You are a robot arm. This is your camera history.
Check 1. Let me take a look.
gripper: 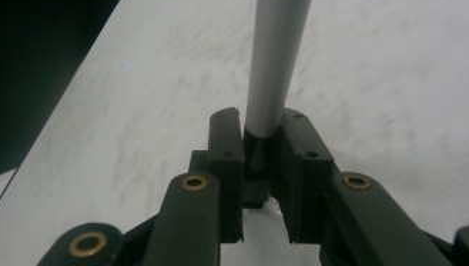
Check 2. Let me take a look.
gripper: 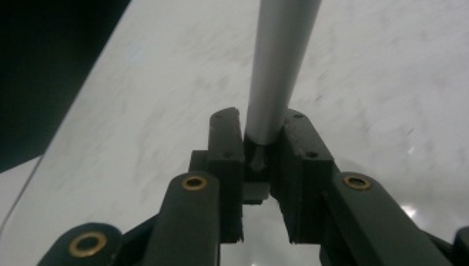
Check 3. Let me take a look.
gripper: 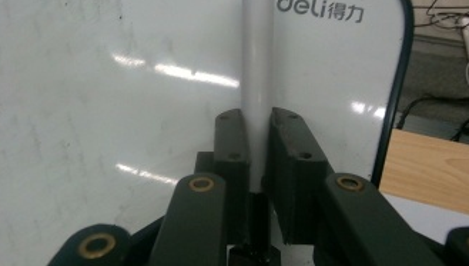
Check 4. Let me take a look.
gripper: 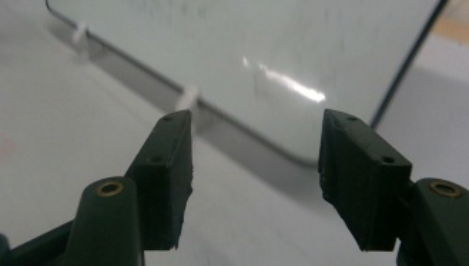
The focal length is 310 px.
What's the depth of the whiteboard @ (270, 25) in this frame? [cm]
The whiteboard @ (270, 25) sits 20.8cm from the camera.
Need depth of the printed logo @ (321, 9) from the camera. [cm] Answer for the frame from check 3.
The distance from the camera to the printed logo @ (321, 9) is 10.6cm.
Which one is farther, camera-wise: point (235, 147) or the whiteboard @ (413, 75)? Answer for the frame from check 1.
Comparing the whiteboard @ (413, 75) and point (235, 147), the more distant object is the whiteboard @ (413, 75).
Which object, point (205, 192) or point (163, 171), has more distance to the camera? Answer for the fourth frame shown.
Of point (205, 192) and point (163, 171), the one sitting further away is point (205, 192).
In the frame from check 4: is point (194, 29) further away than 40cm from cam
nope
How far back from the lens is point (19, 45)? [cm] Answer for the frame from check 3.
Point (19, 45) lies at roughly 13.1cm from the camera.
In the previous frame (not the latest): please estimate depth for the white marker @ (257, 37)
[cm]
The white marker @ (257, 37) lies at roughly 8.4cm from the camera.
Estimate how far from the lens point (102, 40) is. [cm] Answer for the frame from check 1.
From the lens, point (102, 40) is about 28.3cm away.
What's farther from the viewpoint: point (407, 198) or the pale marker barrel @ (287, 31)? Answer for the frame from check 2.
As for point (407, 198) and the pale marker barrel @ (287, 31), the farther away is point (407, 198).
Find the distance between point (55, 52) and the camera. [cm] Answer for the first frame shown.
The z-distance from the camera to point (55, 52) is 35.2cm.
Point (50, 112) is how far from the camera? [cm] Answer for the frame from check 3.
Point (50, 112) lies at roughly 12.9cm from the camera.
